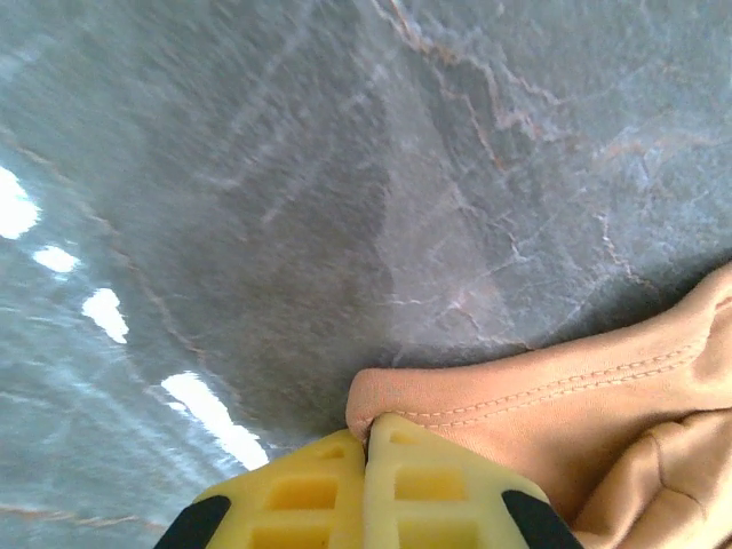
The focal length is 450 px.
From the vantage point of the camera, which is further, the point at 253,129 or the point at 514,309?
the point at 514,309

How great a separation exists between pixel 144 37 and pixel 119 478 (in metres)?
0.082

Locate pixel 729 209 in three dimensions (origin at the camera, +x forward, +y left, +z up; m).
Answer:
(0.096, -0.079, 0.014)

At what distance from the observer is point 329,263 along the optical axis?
0.265 ft

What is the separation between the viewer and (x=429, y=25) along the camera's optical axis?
6.8 centimetres

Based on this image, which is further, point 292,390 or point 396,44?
point 292,390

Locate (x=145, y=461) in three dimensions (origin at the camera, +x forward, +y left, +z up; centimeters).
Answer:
(9.0, 4.3, -3.8)

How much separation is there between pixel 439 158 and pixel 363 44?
22 millimetres

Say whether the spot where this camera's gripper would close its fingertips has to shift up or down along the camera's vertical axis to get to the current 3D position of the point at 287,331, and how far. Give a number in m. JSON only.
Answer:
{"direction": "up", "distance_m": 0.024}

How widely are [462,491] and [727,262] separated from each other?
0.084 m

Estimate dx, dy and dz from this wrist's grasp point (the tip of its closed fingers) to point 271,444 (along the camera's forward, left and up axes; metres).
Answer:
(0.002, 0.020, -0.001)

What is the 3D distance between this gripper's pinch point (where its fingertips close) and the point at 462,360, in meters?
0.027

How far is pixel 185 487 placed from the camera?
0.095 m

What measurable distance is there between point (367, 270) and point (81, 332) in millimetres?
50

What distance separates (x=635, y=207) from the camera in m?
0.090

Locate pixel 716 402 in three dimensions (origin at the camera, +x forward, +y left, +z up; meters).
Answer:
(0.111, -0.089, -0.032)

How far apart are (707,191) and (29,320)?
0.428 ft

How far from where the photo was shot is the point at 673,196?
0.299 ft

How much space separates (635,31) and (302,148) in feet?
0.195

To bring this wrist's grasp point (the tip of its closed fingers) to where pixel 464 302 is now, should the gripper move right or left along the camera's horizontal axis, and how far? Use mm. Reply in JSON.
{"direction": "right", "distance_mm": 20}

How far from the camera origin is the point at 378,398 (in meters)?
0.089

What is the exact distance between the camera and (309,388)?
91 millimetres

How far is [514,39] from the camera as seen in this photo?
0.235 feet

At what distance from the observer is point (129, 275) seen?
7.4 cm
